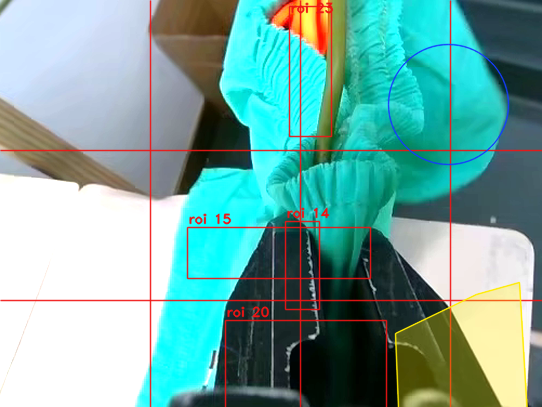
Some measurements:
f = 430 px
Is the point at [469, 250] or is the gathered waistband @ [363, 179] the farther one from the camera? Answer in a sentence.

The point at [469, 250] is deeper.

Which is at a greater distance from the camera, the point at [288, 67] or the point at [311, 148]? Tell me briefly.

The point at [288, 67], by depth.

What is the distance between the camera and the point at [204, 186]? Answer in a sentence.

It's 42.6 cm away.

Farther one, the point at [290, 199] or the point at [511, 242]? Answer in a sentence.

The point at [511, 242] is farther.

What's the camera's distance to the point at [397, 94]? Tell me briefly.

10.8 cm.

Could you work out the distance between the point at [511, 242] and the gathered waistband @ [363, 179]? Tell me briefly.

approx 26.7 cm

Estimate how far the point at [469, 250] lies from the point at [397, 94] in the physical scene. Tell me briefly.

About 22.5 cm apart.

